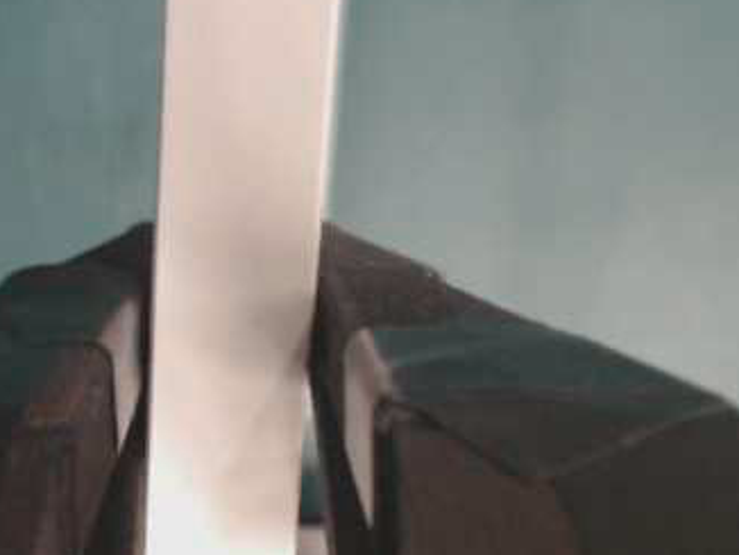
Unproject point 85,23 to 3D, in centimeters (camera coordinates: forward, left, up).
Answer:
(36.7, 7.4, 6.6)

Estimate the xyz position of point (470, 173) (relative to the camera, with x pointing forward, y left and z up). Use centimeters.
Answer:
(39.6, -2.7, 2.8)

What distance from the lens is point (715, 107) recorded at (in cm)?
39.2

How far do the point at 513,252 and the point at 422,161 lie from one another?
0.037m

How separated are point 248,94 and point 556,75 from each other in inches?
10.70

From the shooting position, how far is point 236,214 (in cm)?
12.8

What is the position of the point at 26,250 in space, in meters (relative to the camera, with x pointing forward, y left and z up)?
(0.391, 0.094, 0.007)

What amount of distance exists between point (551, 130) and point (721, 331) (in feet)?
0.256

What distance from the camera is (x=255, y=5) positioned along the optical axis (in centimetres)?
12.2

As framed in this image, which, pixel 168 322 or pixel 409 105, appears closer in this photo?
pixel 168 322

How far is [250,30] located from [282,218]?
0.057 feet

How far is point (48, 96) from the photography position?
0.374 meters

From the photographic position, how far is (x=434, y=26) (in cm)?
37.9

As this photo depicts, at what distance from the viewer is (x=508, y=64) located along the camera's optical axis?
1.262 ft

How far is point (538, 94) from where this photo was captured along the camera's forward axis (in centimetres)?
38.8

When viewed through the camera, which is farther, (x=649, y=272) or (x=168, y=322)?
(x=649, y=272)

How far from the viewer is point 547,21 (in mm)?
381

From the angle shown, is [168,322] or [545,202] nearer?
[168,322]

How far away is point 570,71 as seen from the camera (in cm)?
38.6

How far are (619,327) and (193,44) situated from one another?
0.308m
